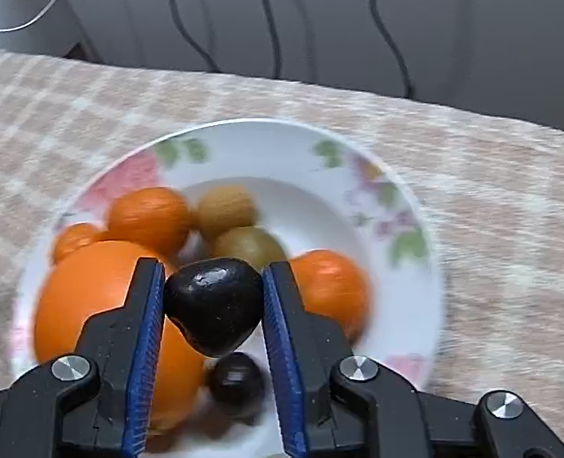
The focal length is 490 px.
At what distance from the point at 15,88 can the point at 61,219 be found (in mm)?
205

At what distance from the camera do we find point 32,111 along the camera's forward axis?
32.5cm

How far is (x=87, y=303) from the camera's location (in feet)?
0.50

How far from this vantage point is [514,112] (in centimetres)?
44.5

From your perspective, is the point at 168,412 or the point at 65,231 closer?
the point at 168,412

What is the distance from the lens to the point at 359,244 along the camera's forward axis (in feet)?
0.66

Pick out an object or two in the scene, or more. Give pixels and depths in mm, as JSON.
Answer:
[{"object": "dark fruit", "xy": [214, 306], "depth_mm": 117}]

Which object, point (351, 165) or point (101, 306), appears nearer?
point (101, 306)

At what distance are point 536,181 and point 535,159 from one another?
13mm

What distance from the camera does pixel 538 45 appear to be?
370mm

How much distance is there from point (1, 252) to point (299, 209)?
17.9cm

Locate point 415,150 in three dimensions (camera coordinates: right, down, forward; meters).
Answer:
(0.070, -0.039, 0.246)

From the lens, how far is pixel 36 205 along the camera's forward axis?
274 millimetres

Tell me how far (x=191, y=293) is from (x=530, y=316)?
0.15 meters

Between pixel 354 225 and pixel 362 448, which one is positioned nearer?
pixel 362 448

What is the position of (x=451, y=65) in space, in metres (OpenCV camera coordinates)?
(0.166, -0.149, 0.433)

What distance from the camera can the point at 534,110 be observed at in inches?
16.96

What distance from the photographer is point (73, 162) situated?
28.8 centimetres
